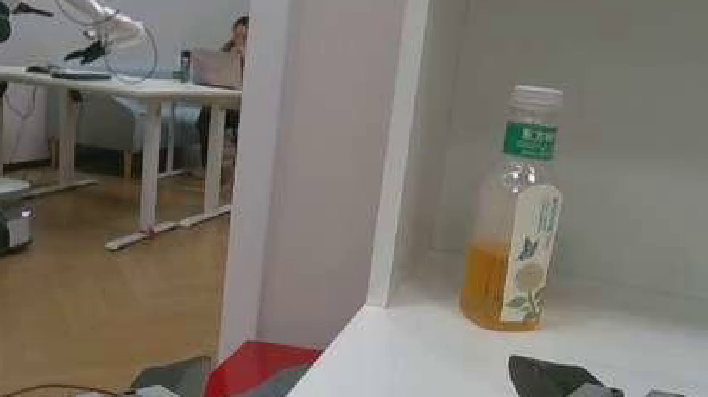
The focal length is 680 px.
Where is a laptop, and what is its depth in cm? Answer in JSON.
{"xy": [214, 68], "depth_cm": 441.1}
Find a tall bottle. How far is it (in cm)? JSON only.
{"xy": [510, 249], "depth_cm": 55.3}
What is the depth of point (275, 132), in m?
0.855
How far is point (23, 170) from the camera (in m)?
4.434
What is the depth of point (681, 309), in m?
0.688
